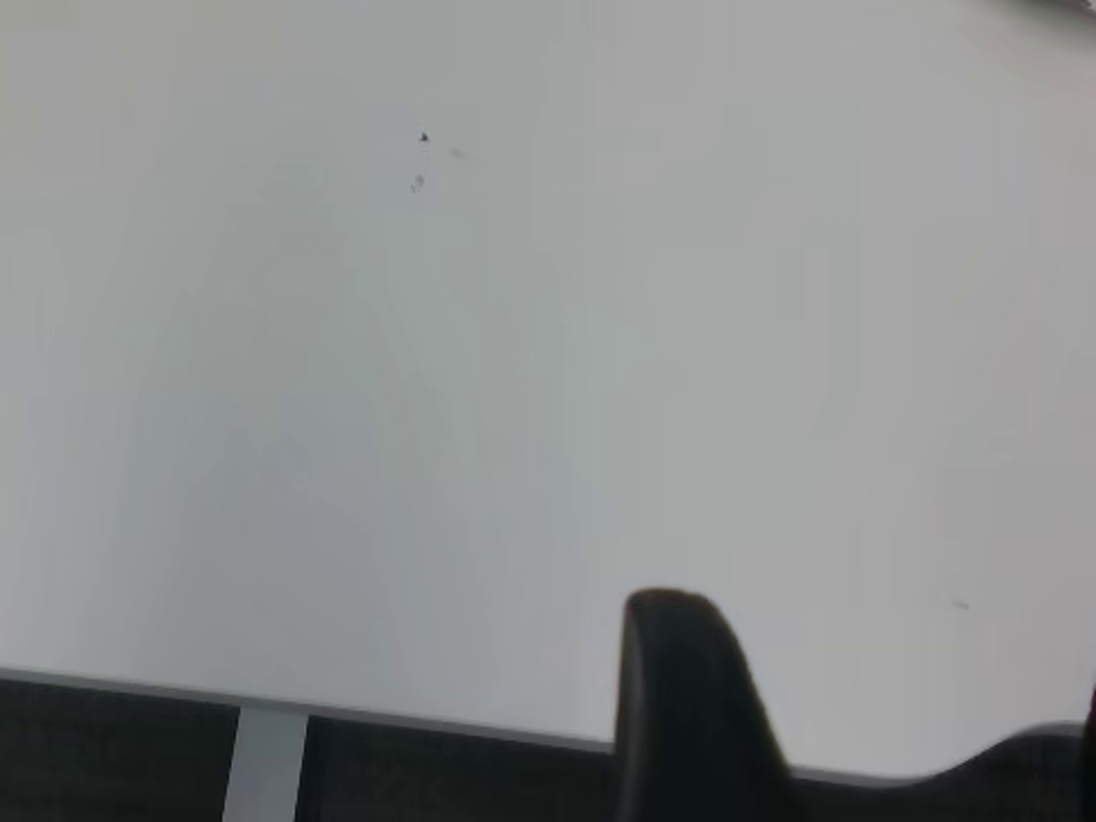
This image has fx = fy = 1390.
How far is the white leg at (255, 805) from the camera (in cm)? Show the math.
Real size ≈ 5.7 cm
Edge pixels: (226, 801), (295, 811)
Size in the image = sqrt((295 - 226)^2 + (811 - 801)^2) = 70 px
Distance = focal length * real size / size in the image = 1390 * 5.7 / 70 = 113.2 cm
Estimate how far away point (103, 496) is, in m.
0.508
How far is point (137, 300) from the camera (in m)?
0.544
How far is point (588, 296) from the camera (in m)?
0.541
